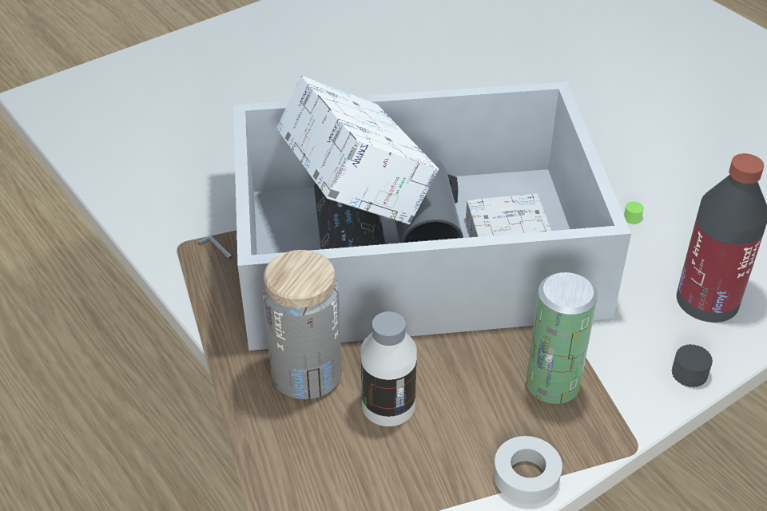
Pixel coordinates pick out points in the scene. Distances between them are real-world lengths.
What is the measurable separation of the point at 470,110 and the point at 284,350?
0.392 metres

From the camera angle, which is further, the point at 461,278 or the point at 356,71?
the point at 356,71

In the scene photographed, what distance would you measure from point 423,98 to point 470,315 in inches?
10.46

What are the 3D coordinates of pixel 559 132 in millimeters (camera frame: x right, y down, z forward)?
(202, -140, 1236)

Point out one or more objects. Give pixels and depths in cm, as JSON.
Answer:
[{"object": "bottle", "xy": [724, 243], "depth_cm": 105.3}]

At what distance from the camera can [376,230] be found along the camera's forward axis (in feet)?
3.735

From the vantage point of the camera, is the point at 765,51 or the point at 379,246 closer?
the point at 379,246

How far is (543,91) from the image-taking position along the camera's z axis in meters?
1.224

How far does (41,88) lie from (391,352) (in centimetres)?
72.8

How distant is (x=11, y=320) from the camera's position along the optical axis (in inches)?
85.77

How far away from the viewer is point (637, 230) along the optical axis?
123.1 centimetres

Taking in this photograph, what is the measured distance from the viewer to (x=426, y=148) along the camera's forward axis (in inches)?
49.62

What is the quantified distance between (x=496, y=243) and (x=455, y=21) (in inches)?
24.23

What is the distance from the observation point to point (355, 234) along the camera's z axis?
3.668 ft

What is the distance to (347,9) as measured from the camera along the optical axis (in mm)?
1581

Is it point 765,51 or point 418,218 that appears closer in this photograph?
point 418,218

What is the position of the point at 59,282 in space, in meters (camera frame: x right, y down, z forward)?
(-0.677, 0.056, 2.258)

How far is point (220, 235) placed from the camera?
4.017ft
